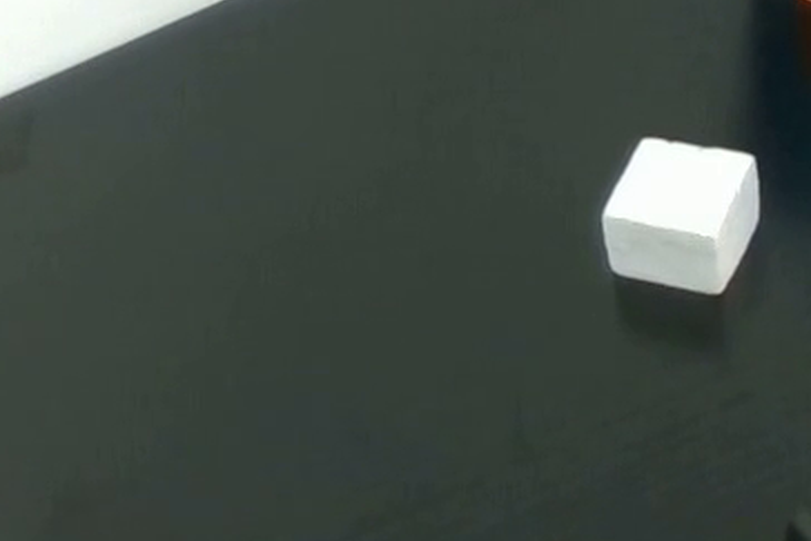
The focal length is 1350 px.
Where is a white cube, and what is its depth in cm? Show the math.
Location: (685, 205)
Opposite edges: (611, 199), (755, 230)
Size in the image = sqrt((755 - 611)^2 + (230 - 199)^2) = 147 px
Actual size: about 4.5 cm
Depth = focal length * actual size / size in the image = 1350 * 4.5 / 147 = 41.3 cm
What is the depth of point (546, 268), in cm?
44.0
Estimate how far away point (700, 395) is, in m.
0.386
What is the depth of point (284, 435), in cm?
41.8
